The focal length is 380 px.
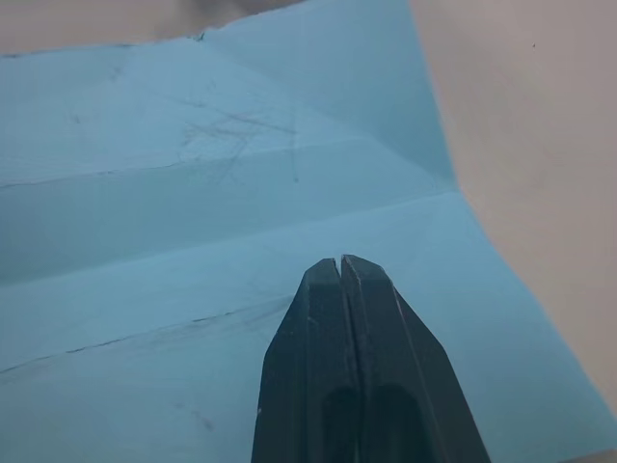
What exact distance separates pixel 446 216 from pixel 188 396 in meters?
0.091

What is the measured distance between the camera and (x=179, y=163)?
4.77 inches

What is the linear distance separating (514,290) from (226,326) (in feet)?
0.265

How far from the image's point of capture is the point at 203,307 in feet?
0.333

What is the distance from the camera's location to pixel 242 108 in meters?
0.129

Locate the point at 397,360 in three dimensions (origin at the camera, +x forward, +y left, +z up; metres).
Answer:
(0.061, -0.014, -0.021)

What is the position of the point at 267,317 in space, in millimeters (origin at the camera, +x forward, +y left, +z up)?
(98, 11, -23)

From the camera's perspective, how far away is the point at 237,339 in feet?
0.312

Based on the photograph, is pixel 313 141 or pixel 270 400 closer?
pixel 270 400

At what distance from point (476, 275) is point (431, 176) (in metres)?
0.038

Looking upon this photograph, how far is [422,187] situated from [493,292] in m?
0.041

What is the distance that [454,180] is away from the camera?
130 mm

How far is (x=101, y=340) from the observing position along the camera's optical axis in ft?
0.317

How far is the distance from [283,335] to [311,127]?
0.081 metres

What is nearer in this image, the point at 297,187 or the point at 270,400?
the point at 270,400

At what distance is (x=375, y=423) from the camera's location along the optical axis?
0.058 meters

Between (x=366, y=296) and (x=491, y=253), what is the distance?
0.209 feet

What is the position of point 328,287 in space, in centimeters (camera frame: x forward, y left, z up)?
(7.6, -0.4, -1.2)

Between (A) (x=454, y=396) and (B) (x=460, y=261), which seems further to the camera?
(B) (x=460, y=261)

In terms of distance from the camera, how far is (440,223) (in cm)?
12.0

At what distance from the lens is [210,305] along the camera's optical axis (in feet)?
0.335
